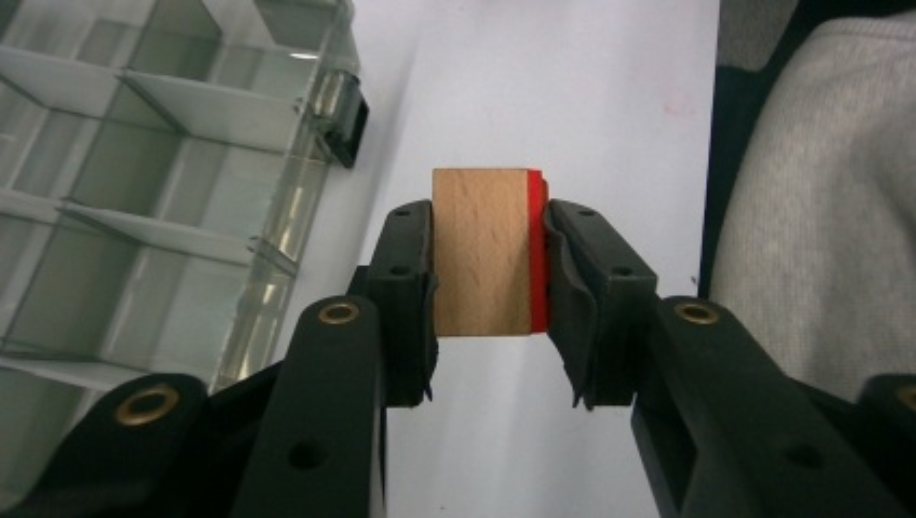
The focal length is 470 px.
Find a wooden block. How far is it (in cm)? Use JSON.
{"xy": [487, 199], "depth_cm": 9.2}
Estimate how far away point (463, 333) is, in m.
0.091
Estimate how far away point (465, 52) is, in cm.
20.8
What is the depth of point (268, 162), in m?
0.193
